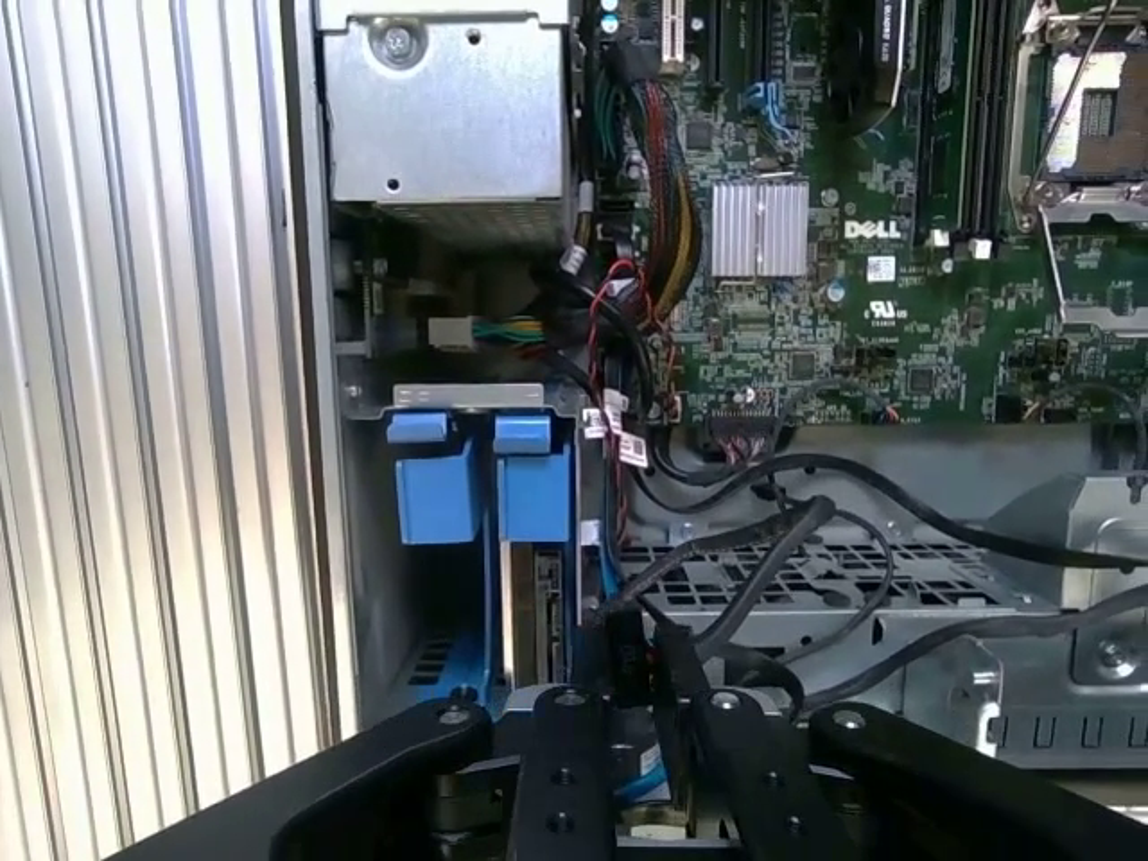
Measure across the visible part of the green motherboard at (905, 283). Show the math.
Physical size ≈ 15.5 cm
Opposite edges: (905, 83), (905, 420)
Size in pixels = 420 - 83 = 337 px
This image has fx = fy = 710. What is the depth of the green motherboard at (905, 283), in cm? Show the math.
Depth = focal length × physical size / size in pixels = 710 × 15.5 / 337 = 32.7 cm
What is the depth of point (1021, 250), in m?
0.33
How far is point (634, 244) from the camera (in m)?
0.33
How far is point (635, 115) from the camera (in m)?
0.26
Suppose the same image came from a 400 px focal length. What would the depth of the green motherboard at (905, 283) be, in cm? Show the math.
Depth = focal length × physical size / size in pixels = 400 × 15.5 / 337 = 18.4 cm
